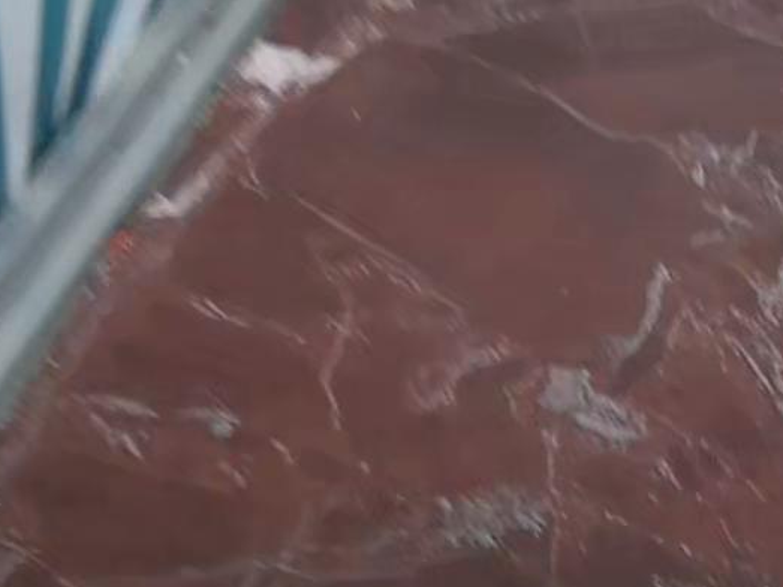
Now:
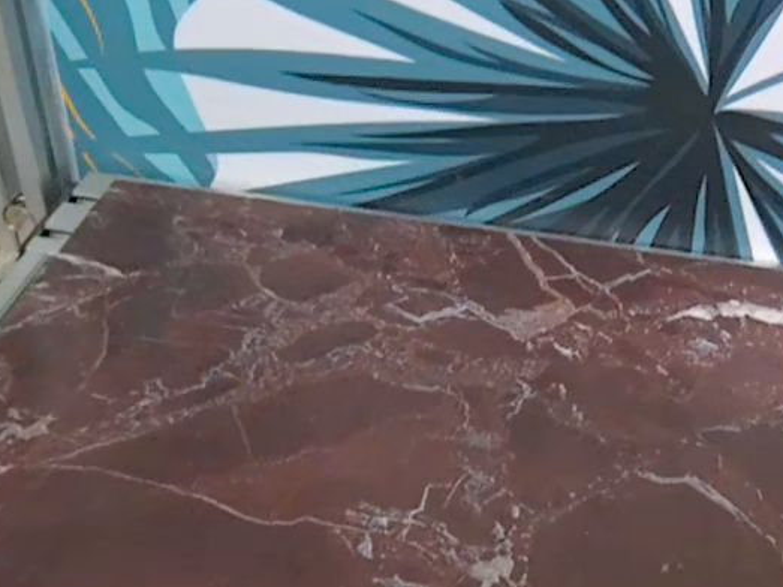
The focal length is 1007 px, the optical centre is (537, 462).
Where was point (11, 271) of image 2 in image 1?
out of view
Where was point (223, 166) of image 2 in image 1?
out of view
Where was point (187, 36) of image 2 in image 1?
out of view
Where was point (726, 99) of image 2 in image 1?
out of view
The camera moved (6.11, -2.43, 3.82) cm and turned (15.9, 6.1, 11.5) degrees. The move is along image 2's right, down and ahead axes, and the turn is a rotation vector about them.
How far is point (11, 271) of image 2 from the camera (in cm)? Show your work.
In image 1: out of view, so can't triangulate
Estimated depth ~ 41.9 cm
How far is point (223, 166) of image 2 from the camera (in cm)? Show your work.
In image 1: out of view, so can't triangulate
Estimated depth ~ 49.1 cm
